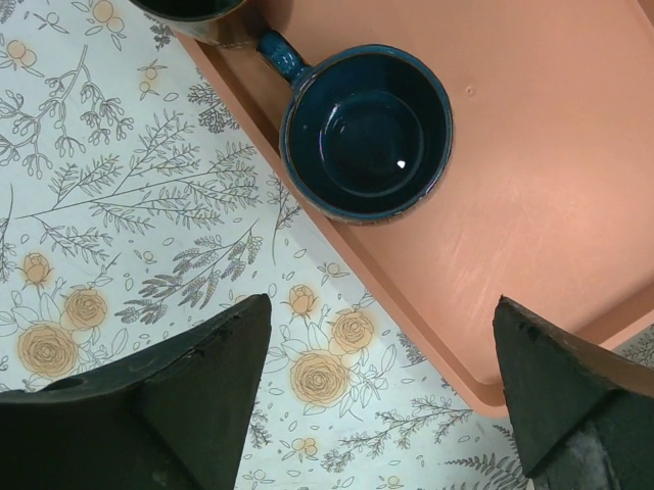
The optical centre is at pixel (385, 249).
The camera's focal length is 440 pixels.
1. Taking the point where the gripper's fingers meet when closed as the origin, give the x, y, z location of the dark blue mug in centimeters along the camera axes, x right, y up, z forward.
[-0.8, 8.3, 7.9]
